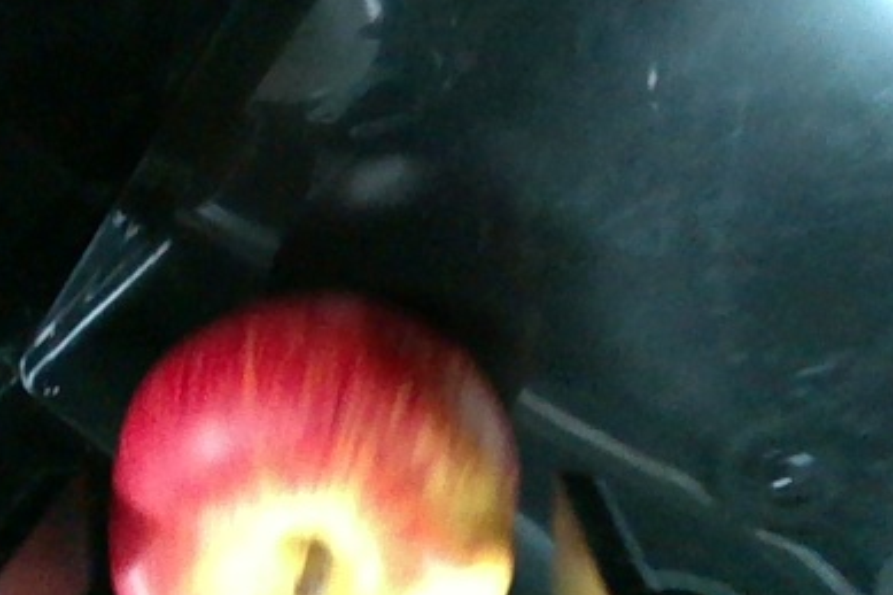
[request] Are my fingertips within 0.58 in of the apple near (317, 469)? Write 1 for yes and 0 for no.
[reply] 0
